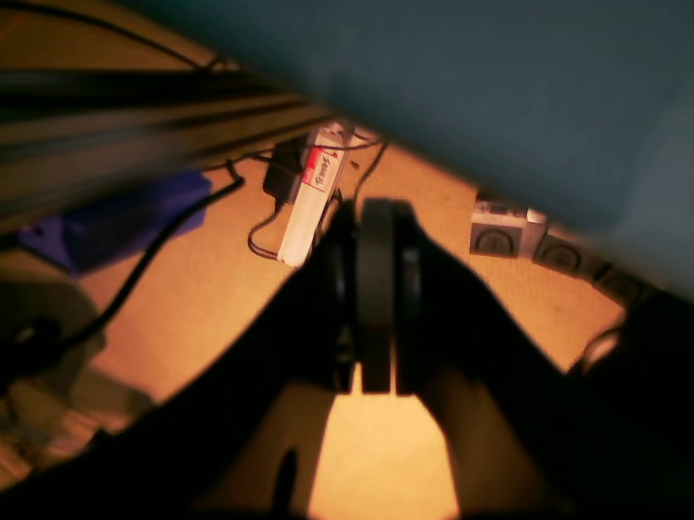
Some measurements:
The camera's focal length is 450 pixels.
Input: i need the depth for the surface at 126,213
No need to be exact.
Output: 12 inches
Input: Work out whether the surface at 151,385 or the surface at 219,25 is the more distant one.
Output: The surface at 151,385
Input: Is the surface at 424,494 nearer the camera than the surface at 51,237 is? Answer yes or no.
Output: No
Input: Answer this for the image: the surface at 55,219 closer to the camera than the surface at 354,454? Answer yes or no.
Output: Yes
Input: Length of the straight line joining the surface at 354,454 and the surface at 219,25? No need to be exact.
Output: 47 inches
